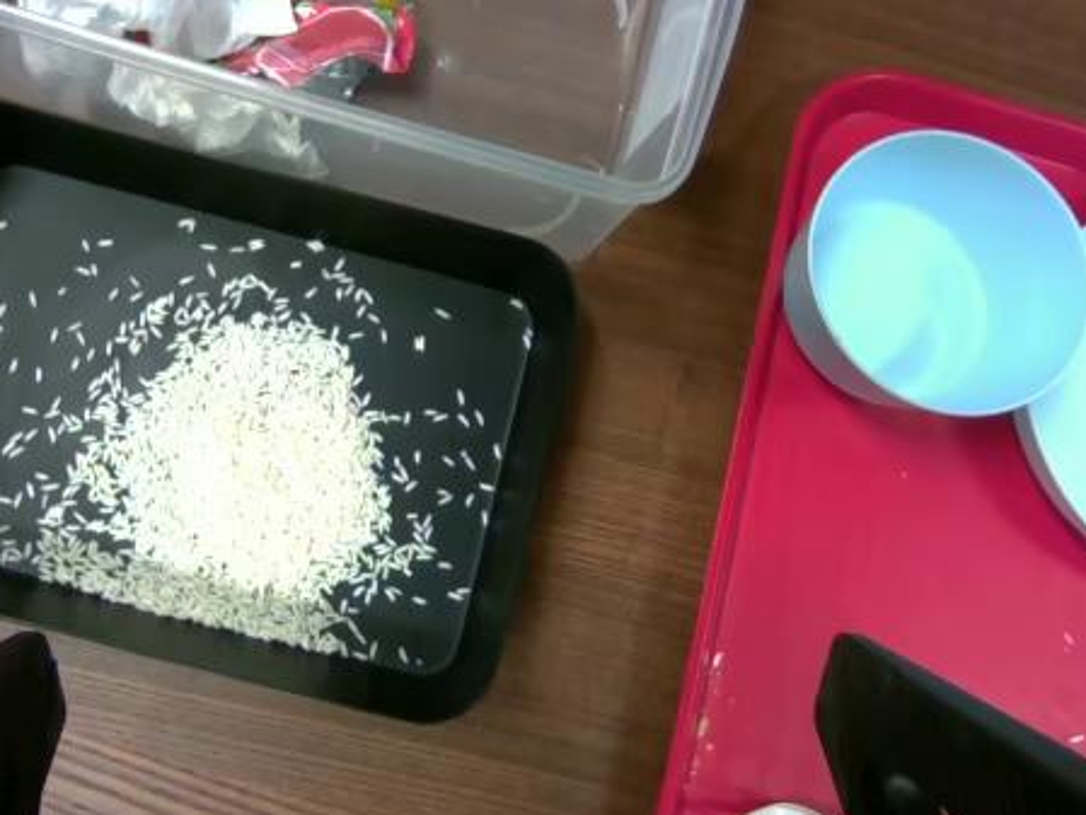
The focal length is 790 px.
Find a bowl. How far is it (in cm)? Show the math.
Location: (937, 272)
Edges: (918, 407), (961, 135)
Size in the image = √((961 − 918)² + (407 − 135)²) = 275 px
True size ≈ 11.6 cm
Distance from the camera = focal length × true size / size in the image = 790 × 11.6 / 275 = 33.3 cm
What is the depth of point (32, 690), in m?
0.09
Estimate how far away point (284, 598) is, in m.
0.32
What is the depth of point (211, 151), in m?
0.33
